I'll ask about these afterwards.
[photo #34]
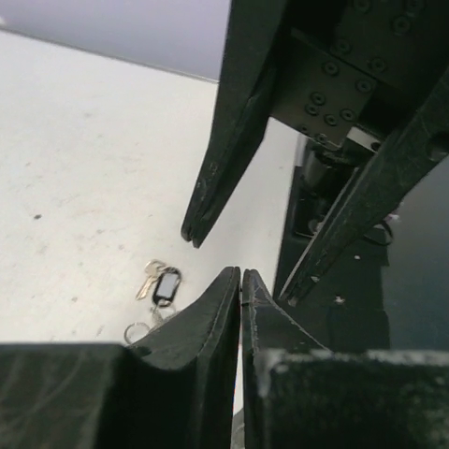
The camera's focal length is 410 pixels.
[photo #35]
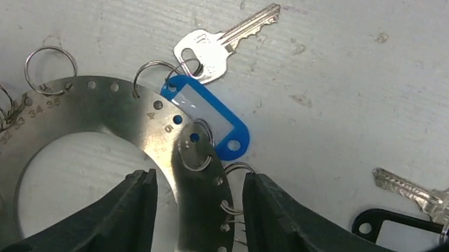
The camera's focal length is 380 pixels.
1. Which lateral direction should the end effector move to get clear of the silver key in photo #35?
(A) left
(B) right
A
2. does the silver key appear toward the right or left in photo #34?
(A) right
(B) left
B
